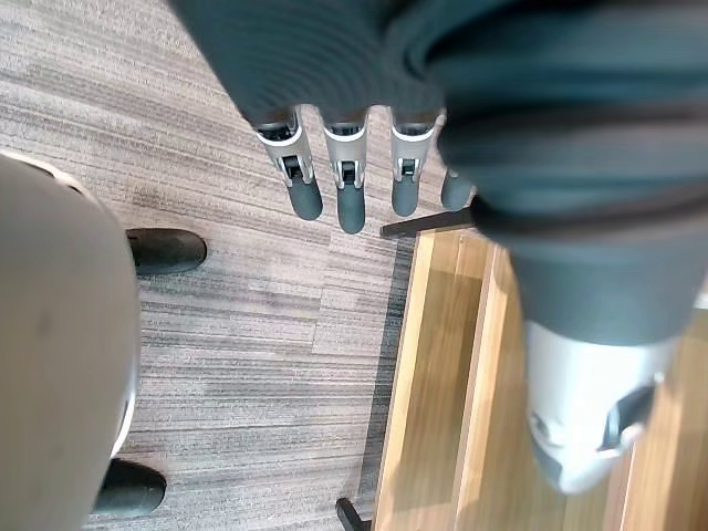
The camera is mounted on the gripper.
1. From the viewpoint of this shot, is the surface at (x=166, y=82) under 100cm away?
yes
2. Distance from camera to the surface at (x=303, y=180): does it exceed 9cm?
yes
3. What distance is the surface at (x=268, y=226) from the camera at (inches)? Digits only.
21.5
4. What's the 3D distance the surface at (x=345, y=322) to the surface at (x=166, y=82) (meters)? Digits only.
0.458
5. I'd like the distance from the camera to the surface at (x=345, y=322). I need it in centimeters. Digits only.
61.4
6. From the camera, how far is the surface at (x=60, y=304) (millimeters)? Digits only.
143
